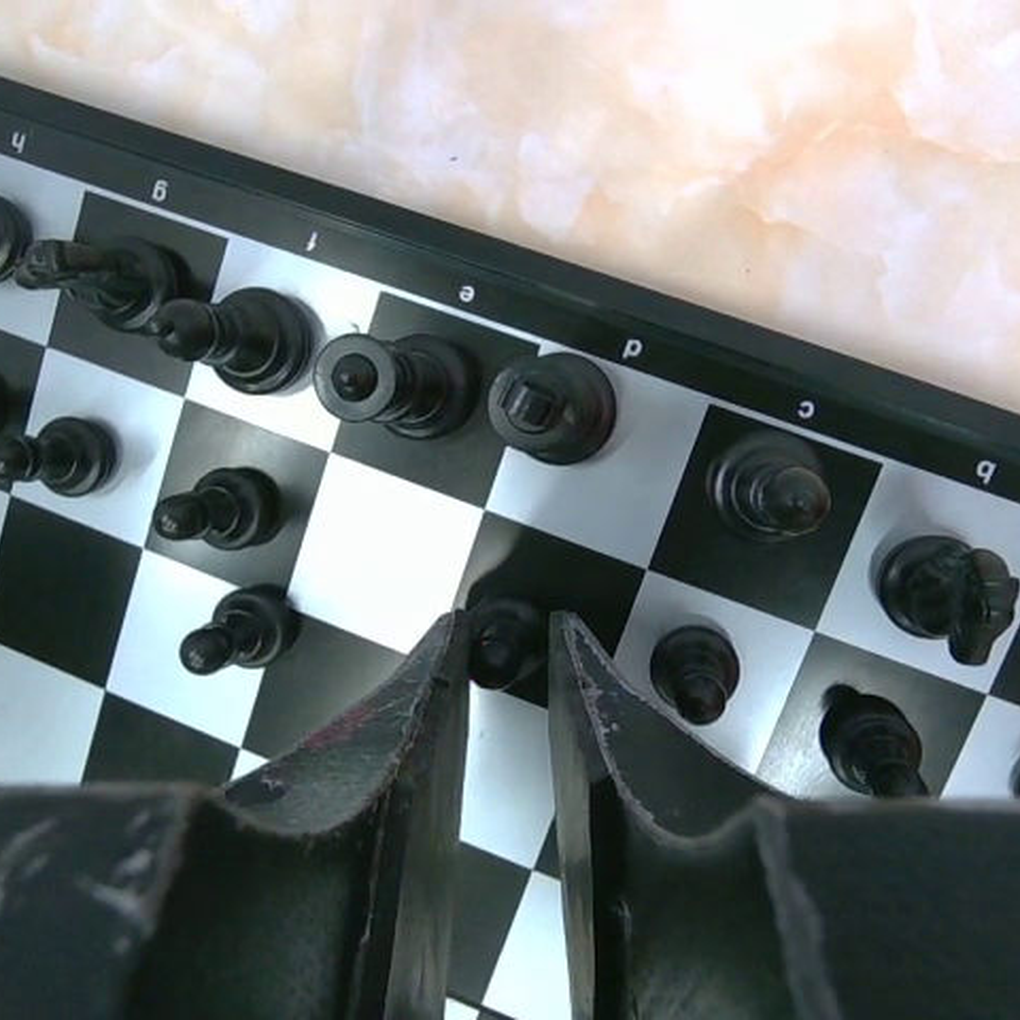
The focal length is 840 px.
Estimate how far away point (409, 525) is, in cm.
15.7
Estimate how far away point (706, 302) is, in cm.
16.1
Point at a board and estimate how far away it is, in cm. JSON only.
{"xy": [24, 615], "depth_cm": 17.2}
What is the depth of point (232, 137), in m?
0.171
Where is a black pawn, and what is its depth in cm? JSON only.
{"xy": [249, 632], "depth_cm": 15.4}
